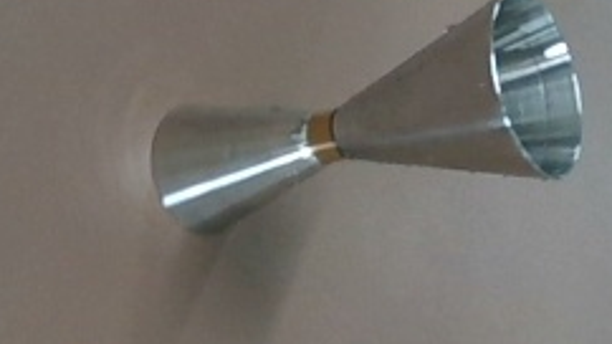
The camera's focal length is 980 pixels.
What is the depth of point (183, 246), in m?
0.294
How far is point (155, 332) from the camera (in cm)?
27.9
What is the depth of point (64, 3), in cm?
27.6
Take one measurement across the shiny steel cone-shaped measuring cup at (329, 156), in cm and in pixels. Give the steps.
Physical size ≈ 12.2 cm
Opposite edges: (170, 213), (573, 70)
Apparent size = √((573 − 170)² + (213 − 70)²) = 428 px
